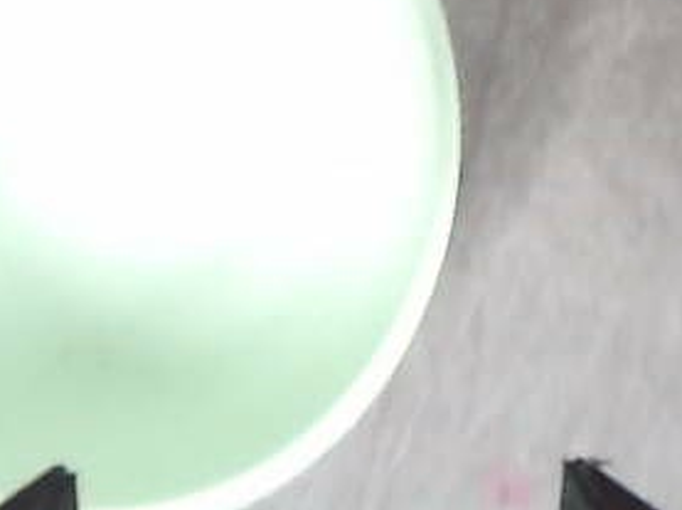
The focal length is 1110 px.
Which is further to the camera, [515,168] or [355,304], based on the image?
[515,168]

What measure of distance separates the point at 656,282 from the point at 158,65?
0.381ft

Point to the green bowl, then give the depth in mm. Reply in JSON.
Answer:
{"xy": [89, 126], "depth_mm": 250}

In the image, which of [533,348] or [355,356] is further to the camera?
[533,348]

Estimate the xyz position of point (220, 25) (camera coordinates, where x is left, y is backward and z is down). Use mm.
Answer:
(26, -241, -50)

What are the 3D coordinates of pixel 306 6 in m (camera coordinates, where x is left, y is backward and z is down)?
(0.007, -0.233, -0.052)

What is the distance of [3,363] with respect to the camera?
23.3 cm

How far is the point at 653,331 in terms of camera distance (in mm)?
229

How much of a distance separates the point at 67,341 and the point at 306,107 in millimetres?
73

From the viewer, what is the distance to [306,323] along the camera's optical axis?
0.719ft

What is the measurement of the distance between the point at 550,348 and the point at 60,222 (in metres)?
0.113

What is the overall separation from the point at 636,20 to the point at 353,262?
75 mm

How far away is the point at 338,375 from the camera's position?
196 millimetres

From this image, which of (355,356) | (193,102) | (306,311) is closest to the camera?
(355,356)

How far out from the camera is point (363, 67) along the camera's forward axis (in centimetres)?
22.6

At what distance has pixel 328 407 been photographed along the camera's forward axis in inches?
7.51

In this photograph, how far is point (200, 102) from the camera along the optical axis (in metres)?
0.244

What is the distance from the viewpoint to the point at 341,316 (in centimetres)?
21.1
